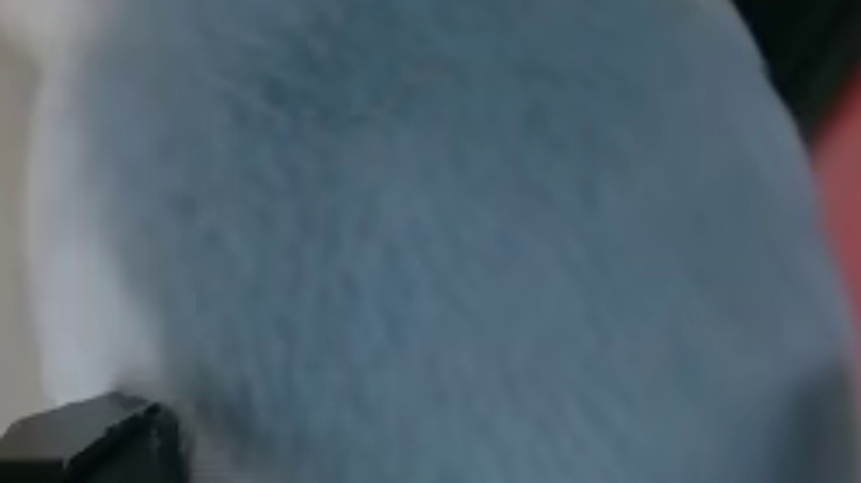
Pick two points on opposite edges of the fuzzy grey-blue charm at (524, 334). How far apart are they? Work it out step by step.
Actual size ≈ 5.8 cm
Edge pixels: (59, 402), (842, 289)
Apparent size = √((842 - 59)² + (402 - 289)²) = 791 px
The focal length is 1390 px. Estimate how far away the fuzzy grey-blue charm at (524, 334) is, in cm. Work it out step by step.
Distance from the camera = focal length × actual size / apparent size = 1390 × 5.8 / 791 = 10.2 cm
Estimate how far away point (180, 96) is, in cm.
9.7
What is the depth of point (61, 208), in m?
0.099
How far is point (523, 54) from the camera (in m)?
0.098
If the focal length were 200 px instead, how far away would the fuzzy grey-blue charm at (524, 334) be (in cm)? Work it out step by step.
Distance from the camera = focal length × actual size / apparent size = 200 × 5.8 / 791 = 1.5 cm
